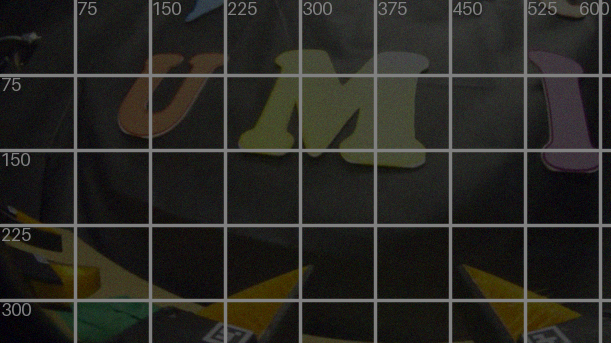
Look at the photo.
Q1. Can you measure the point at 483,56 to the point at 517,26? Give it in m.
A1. 0.192

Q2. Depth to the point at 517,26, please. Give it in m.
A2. 0.458

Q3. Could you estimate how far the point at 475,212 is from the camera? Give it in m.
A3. 0.373

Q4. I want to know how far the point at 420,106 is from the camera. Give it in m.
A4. 0.464

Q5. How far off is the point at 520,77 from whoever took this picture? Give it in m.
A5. 0.407

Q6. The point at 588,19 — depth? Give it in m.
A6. 0.364

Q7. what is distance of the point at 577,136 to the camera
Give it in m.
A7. 0.326

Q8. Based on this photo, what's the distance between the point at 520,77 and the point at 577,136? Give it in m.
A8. 0.186

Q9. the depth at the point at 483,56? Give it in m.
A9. 0.462

